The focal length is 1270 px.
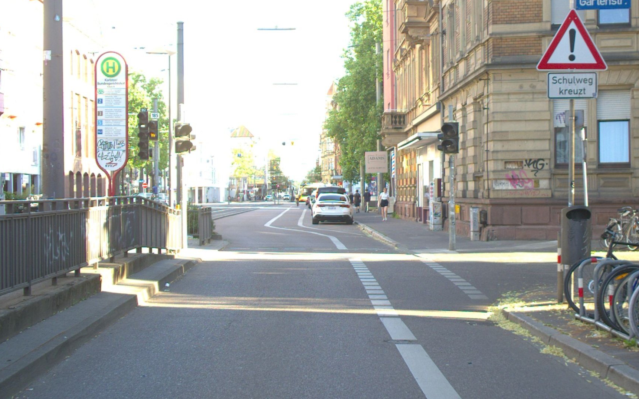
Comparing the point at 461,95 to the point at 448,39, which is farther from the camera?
the point at 448,39

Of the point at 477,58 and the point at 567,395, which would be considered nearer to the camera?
the point at 567,395

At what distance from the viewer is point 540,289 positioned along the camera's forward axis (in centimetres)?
1943

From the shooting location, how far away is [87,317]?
13495mm

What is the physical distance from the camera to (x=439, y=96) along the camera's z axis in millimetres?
51221

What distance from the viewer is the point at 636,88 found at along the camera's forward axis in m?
33.3

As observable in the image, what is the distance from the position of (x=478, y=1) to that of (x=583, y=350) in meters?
28.8

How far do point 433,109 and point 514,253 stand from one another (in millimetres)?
26001

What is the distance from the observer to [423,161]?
59.3 metres

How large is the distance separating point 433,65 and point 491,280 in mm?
33825

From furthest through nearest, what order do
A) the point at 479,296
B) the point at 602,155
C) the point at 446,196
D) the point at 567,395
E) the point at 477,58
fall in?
the point at 446,196 > the point at 477,58 > the point at 602,155 > the point at 479,296 > the point at 567,395

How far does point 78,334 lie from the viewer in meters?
12.1

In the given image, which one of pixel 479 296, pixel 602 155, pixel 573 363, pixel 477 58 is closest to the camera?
pixel 573 363

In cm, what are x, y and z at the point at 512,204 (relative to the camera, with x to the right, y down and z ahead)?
(518, 14, 3406)

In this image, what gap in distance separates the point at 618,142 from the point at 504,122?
3.09 m

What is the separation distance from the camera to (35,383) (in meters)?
9.76

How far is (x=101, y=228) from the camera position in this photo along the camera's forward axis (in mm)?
16536

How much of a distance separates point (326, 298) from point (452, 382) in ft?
24.9

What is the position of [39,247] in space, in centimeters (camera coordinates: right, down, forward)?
(-284, 48, 1295)

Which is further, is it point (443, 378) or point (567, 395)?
point (443, 378)

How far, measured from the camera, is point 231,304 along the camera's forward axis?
55.2 feet

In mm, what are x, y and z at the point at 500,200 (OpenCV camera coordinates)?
(4872, 13, 34172)

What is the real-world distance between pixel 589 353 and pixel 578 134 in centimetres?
2350
